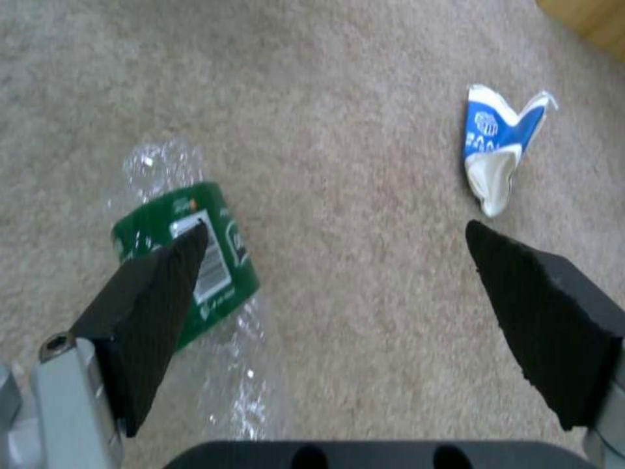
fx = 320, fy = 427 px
Check whether the distance from the camera to the bottle @ (228, 280) exceeds 0.3 meters. Return a boolean.

false

Distance between pixel (575, 128) and the bottle @ (228, 280) please

0.609 meters

Check: pixel (547, 144) nearer than 0.2 meters to camera? Return a boolean.

false

How far from the camera would you say pixel (399, 309) is?

0.283 meters

Could you check which is nearer to the camera, pixel (575, 128) or pixel (341, 116)?

pixel (341, 116)

